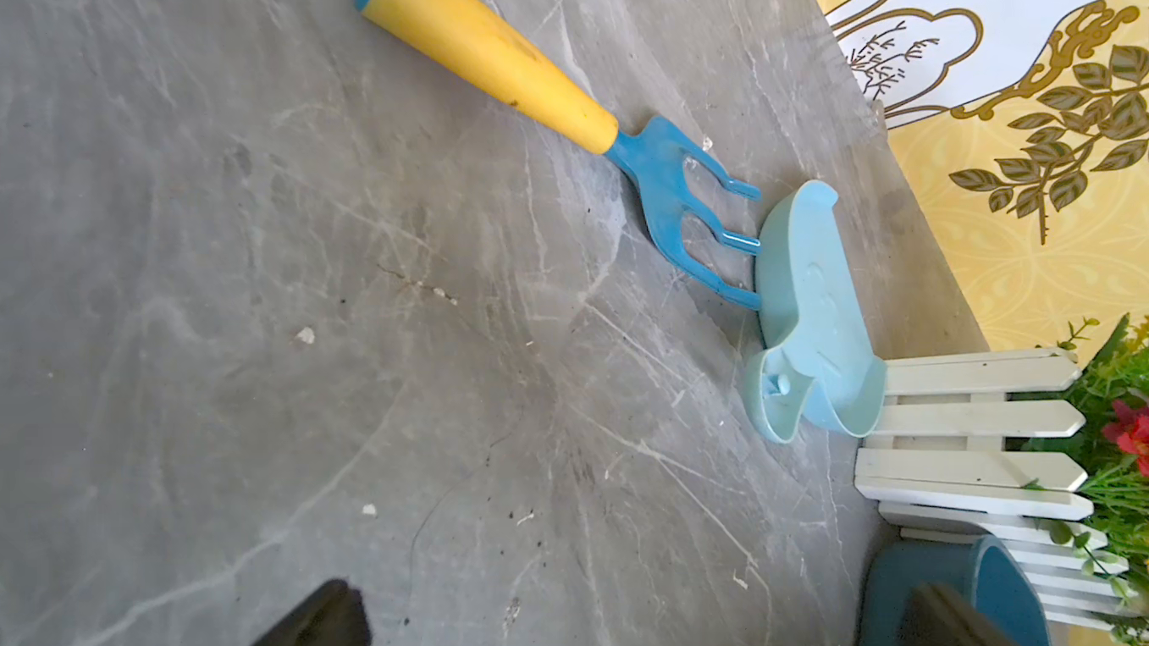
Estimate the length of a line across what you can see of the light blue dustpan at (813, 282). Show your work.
Physical size ≈ 14.2 cm
Edge pixels: (813, 180), (813, 423)
Size in the image = 423 - 180 = 243 px
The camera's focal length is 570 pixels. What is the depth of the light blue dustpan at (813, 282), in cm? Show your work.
Distance = focal length · physical size / size in the image = 570 · 14.2 / 243 = 33.3 cm
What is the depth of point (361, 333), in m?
0.170
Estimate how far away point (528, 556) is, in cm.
19.7
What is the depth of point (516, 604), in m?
0.191
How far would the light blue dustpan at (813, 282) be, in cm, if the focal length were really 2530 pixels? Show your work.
Distance = focal length · physical size / size in the image = 2530 · 14.2 / 243 = 147.8 cm
